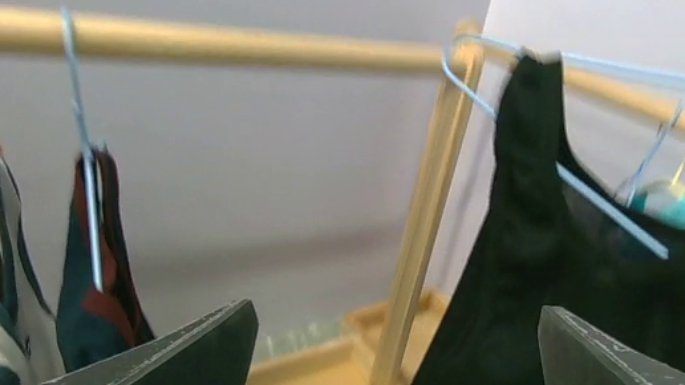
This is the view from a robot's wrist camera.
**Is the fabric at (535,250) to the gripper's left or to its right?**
Going by the photo, right.

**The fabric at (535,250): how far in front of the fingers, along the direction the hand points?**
0.154m or so.

